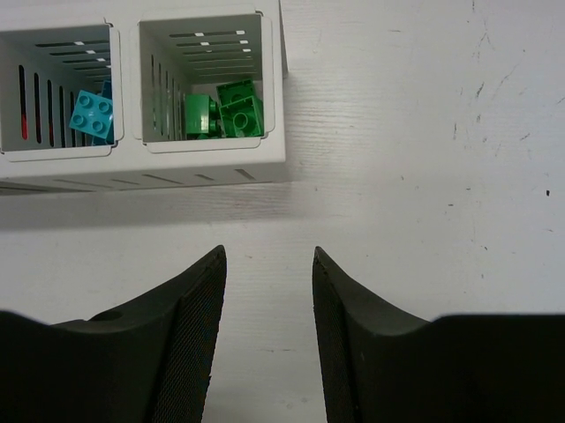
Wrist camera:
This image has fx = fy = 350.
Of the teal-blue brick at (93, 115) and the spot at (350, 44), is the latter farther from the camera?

Yes

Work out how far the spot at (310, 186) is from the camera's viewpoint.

332 mm

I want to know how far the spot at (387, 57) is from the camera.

325 mm

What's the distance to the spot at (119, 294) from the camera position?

345 mm

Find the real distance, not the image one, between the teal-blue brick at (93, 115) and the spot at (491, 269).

374 mm

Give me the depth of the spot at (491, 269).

323 mm

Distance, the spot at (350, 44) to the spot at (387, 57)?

37 mm

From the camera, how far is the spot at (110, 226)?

344 mm

